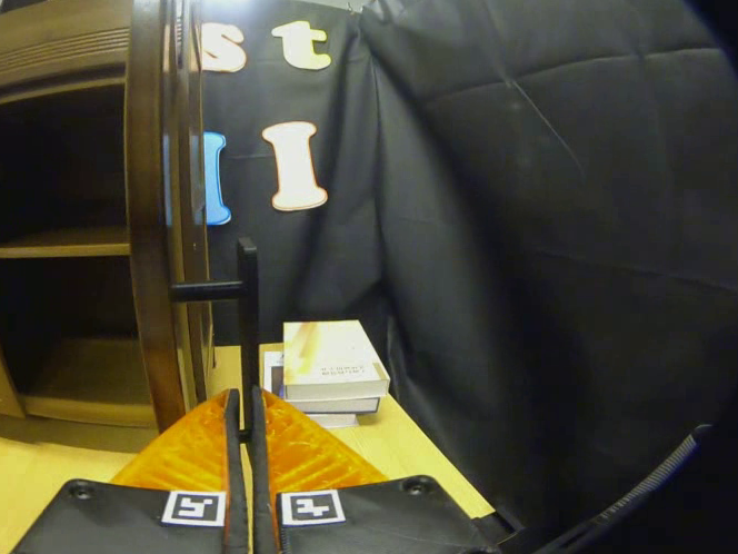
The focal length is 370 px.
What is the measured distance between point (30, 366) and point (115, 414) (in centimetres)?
21.8

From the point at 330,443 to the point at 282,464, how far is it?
0.74 inches

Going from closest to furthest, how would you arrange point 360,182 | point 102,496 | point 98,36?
point 102,496 < point 98,36 < point 360,182

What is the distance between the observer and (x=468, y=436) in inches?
33.34

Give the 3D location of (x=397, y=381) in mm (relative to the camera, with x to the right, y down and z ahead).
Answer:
(111, 377, 1127)

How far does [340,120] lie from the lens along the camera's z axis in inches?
44.89

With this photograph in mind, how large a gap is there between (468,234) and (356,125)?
612mm

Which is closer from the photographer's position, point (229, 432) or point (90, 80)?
point (229, 432)

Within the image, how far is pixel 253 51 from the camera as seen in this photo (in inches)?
38.45

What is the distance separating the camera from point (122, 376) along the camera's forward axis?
46.1cm

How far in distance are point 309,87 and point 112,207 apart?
0.86 m

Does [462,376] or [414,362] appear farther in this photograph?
[414,362]

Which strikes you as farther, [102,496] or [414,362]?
[414,362]

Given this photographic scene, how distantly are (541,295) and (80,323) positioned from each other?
38.43 inches

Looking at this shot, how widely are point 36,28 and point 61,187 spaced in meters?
0.41

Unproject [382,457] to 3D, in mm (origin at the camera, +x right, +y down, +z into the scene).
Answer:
(49, 327, 517)

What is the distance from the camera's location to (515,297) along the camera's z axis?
2.404 feet

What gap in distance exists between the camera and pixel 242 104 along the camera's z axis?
0.99 metres

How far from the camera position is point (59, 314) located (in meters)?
0.57

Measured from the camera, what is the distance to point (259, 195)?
42.10 inches

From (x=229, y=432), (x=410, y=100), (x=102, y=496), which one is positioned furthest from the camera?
(x=410, y=100)

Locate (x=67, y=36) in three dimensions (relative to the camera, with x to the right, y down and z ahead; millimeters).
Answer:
(-315, -321, 206)

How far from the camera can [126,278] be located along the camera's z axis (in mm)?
630
